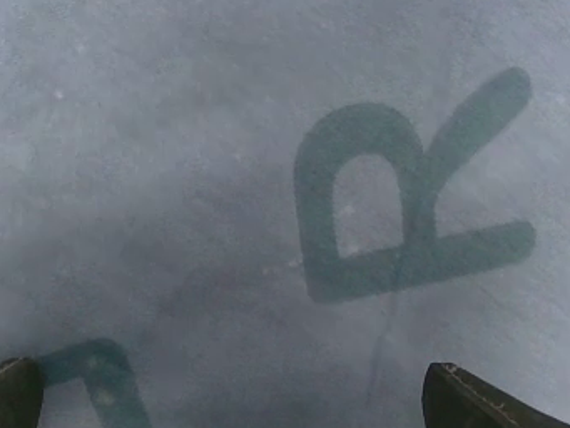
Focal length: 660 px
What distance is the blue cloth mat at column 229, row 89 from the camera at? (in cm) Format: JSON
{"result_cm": 14.4}
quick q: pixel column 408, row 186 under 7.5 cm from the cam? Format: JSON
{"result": false}
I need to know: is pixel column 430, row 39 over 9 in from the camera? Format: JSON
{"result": false}
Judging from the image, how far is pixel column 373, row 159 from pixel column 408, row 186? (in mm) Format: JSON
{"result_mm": 10}
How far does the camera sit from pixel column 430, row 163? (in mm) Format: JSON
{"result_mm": 153}
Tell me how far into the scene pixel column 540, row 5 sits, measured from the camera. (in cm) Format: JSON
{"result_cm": 15.3}
